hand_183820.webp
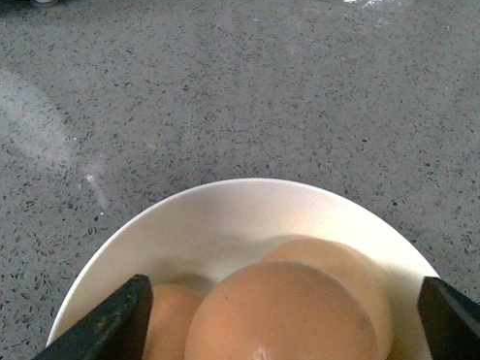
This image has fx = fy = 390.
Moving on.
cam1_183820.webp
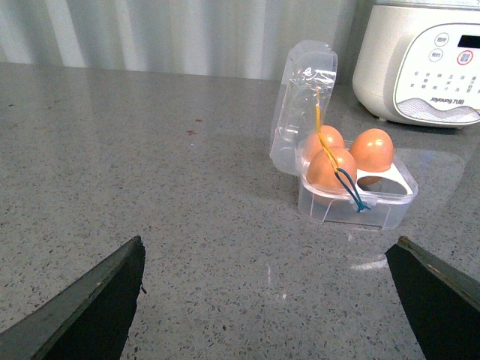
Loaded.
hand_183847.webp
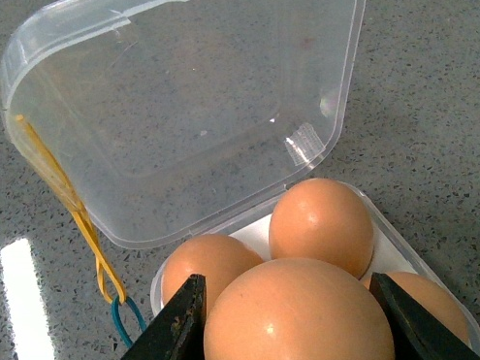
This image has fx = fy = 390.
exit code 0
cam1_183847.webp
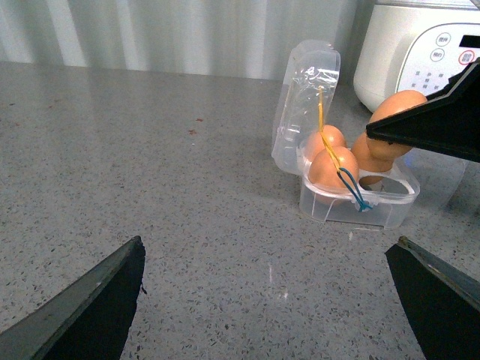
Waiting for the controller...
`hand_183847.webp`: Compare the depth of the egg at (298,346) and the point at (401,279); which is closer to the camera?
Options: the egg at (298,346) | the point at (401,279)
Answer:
the egg at (298,346)
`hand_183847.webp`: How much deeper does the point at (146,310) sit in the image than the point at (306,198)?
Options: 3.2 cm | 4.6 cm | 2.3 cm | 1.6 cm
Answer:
4.6 cm
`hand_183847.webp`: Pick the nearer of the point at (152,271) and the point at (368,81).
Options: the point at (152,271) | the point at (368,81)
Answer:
the point at (152,271)
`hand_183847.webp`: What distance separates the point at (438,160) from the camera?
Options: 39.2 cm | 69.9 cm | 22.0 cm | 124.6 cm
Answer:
22.0 cm
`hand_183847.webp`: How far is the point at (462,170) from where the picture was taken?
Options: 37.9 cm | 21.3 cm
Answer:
21.3 cm
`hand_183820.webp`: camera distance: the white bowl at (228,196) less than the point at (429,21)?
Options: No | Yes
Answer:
Yes
